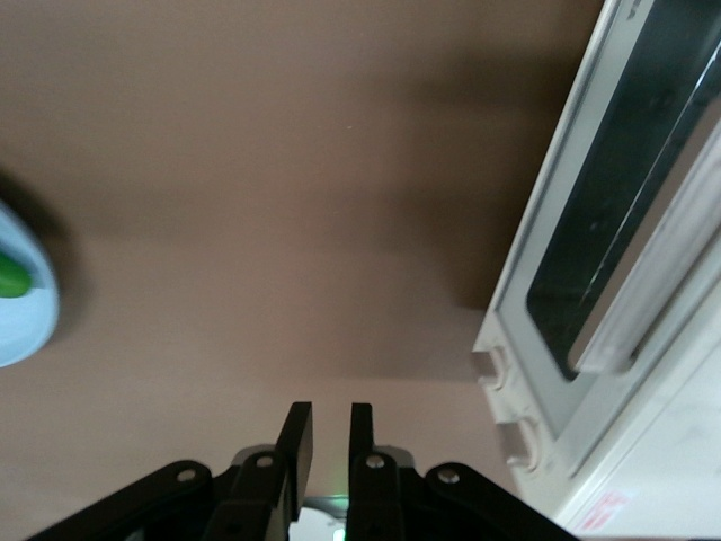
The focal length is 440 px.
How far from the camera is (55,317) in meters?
0.380

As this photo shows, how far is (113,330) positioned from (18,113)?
20.7cm

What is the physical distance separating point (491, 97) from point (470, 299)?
0.635 ft

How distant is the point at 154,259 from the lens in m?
0.380

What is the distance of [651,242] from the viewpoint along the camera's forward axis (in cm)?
17.8

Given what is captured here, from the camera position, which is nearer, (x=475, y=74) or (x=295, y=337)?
(x=475, y=74)

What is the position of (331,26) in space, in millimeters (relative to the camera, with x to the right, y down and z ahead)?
(-23, -163, 288)

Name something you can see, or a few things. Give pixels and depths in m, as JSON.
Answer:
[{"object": "long silver bar handle", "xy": [665, 287], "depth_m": 0.189}]

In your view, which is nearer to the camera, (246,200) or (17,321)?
(246,200)

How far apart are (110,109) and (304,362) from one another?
0.292 metres

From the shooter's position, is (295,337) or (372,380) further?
(372,380)

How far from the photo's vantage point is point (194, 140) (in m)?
0.323

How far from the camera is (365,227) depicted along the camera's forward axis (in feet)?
1.239

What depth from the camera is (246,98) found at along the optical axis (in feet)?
1.015

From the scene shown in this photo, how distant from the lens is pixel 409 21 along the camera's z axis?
11.41 inches

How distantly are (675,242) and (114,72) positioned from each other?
34.3 cm

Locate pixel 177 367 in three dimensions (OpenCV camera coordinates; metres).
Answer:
(-0.200, 0.103, 0.459)

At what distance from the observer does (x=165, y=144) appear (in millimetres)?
323
